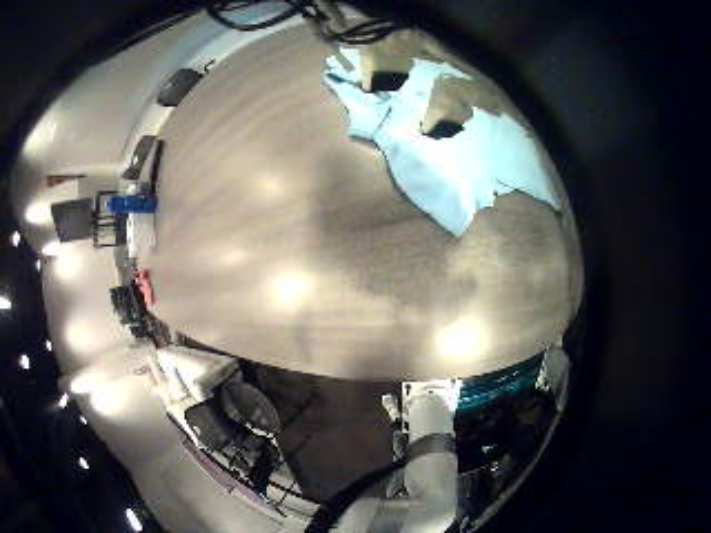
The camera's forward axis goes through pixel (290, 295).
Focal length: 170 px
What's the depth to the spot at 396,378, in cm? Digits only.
22
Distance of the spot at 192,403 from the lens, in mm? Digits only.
1565
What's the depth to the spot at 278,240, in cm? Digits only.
28
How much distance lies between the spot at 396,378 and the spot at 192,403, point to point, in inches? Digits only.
87
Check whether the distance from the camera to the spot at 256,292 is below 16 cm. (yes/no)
no
